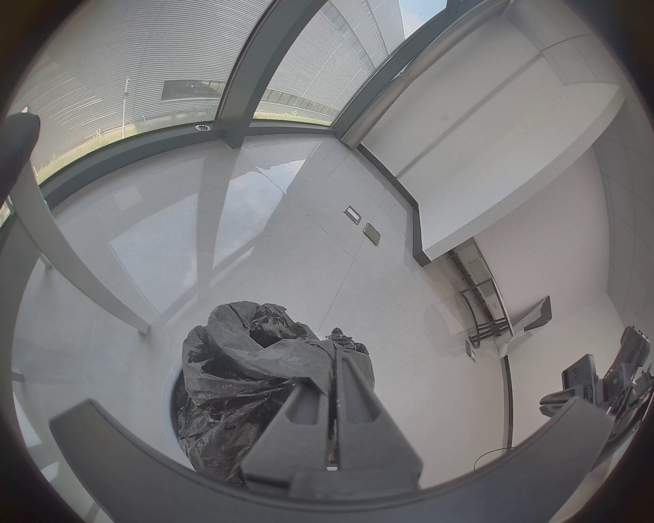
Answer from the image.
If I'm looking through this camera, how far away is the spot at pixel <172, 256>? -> 37.4 centimeters
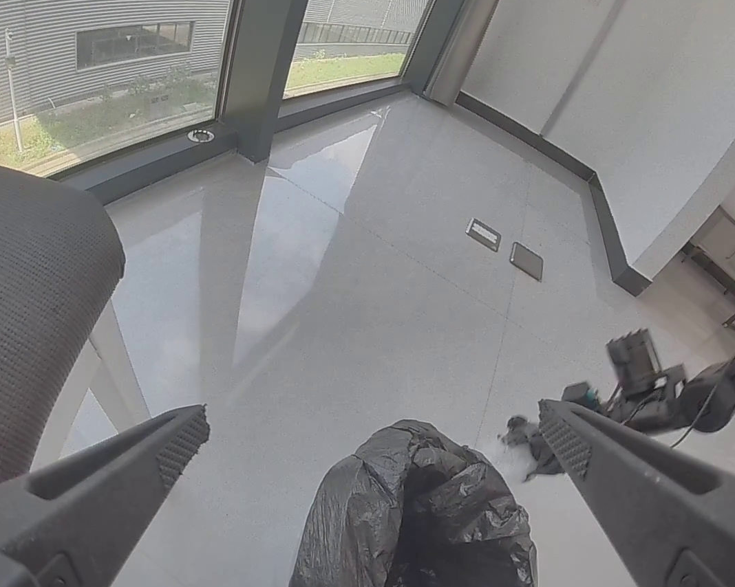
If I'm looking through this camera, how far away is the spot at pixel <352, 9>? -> 108.8 centimeters
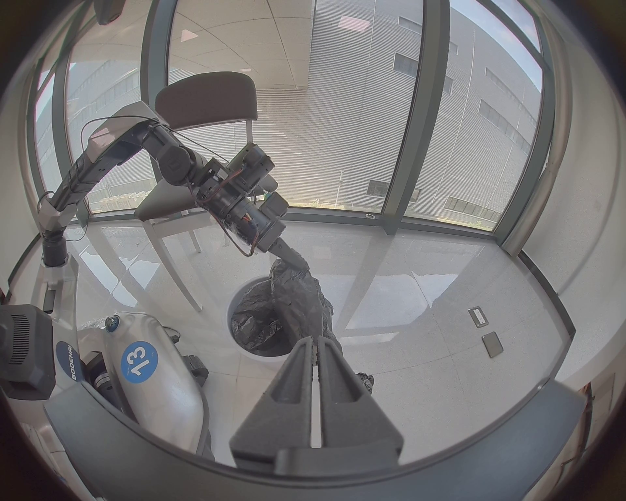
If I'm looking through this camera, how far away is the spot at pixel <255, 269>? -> 76.5 centimeters
